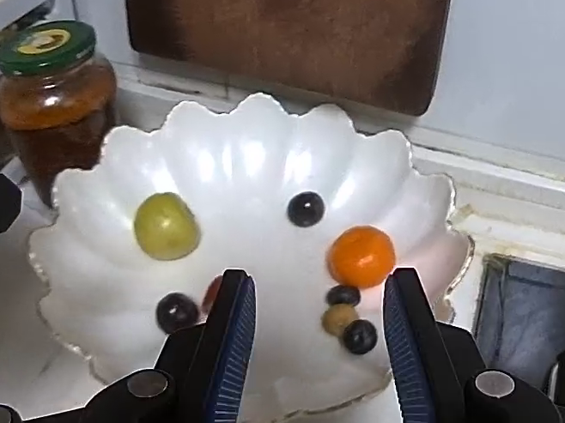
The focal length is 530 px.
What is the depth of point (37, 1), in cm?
41.9
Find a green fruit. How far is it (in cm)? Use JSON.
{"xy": [165, 226], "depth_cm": 35.2}
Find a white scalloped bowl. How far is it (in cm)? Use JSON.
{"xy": [236, 165], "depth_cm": 43.8}
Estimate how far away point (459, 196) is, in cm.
43.7
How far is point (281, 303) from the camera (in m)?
0.35
